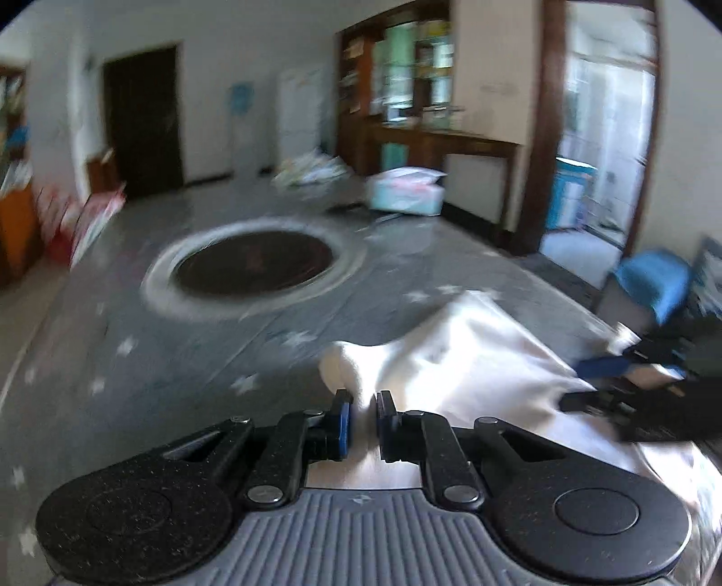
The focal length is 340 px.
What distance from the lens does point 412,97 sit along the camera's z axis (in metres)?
2.66

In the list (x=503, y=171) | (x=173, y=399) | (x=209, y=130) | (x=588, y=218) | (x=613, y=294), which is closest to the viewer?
(x=173, y=399)

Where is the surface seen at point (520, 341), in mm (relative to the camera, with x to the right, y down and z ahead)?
(149, 23, 293)

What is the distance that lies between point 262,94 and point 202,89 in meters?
0.77

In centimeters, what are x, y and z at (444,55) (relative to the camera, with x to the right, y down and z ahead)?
(73.4, -237.6, 229.1)

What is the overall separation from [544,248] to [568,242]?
1.467 ft

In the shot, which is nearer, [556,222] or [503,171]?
[503,171]

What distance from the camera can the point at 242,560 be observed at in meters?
0.04

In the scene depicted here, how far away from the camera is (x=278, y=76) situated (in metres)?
3.03

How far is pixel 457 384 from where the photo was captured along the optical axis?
253 millimetres

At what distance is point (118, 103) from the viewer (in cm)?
264.1

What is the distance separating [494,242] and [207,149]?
354.8cm

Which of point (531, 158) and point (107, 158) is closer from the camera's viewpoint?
point (531, 158)

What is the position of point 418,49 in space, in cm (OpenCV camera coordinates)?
(50.5, -249.3, 235.6)

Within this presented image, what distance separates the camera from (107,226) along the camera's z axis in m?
0.62

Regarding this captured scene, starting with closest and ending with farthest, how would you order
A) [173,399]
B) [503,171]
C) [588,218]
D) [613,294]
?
[173,399], [613,294], [503,171], [588,218]

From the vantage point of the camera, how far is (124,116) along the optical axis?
2789mm

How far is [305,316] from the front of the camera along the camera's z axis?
334 mm

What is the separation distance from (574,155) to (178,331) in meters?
4.03

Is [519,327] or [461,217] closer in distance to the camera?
[519,327]

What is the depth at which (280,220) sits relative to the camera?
584 millimetres

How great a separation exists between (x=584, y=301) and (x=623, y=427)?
6.310 ft

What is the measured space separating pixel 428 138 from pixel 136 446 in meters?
1.77
